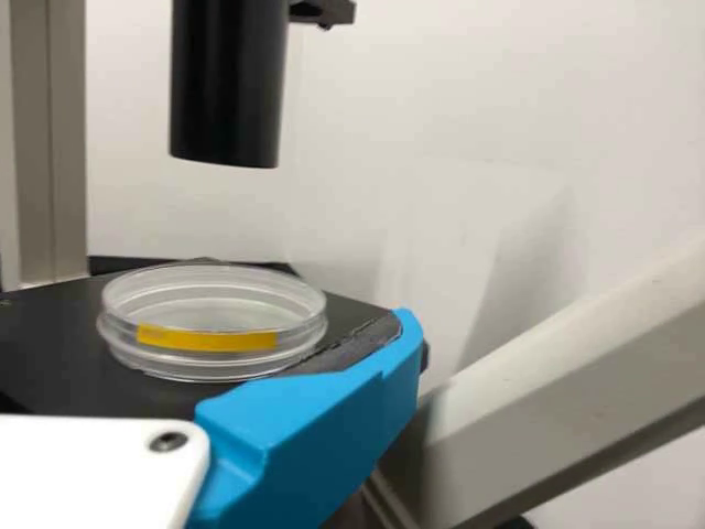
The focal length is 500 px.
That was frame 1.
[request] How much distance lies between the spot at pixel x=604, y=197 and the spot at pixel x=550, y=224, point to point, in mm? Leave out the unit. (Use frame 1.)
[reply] 47
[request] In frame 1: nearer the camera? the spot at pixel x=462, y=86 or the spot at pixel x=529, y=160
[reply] spot at pixel x=529, y=160
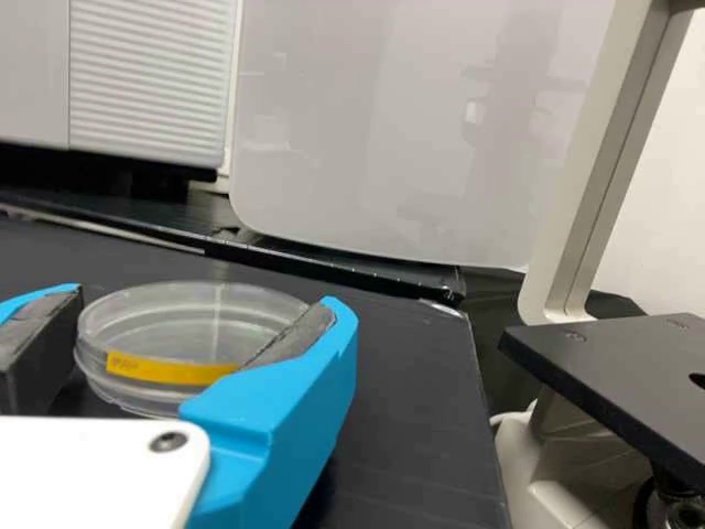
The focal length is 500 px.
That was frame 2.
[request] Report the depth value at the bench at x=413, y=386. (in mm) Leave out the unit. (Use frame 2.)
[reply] 216
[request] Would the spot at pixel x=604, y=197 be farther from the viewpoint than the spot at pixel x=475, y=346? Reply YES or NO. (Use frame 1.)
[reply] NO
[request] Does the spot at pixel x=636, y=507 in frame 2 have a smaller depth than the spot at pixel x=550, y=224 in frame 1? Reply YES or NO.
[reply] YES
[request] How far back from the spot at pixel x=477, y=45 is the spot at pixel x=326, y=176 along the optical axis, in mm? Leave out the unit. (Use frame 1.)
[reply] 285
